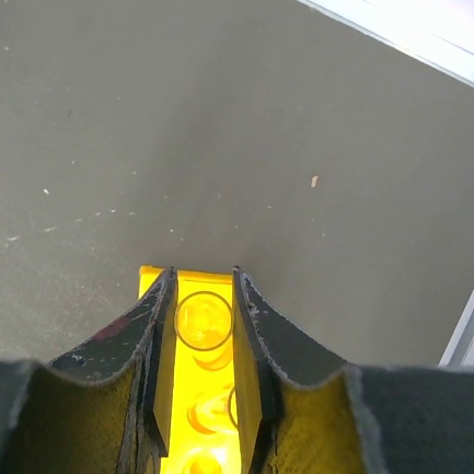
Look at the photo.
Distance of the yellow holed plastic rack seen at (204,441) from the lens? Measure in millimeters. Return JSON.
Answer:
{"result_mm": 215}
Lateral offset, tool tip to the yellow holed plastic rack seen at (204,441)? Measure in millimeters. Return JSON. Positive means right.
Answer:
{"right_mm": -3}
